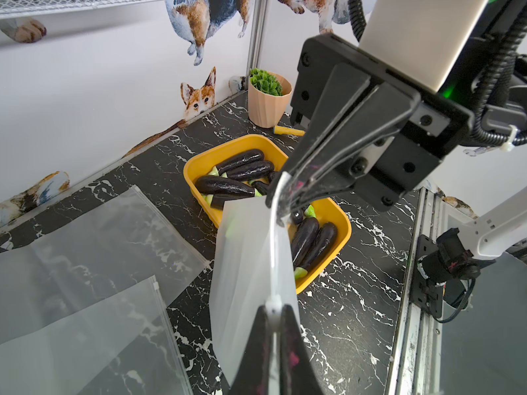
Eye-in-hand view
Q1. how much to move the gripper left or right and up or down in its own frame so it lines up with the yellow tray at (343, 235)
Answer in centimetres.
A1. 15.1 centimetres right / 21.5 centimetres down

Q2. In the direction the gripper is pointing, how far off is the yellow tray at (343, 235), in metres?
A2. roughly 0.336 metres

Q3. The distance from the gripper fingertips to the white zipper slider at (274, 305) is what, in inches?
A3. roughly 0.7 inches

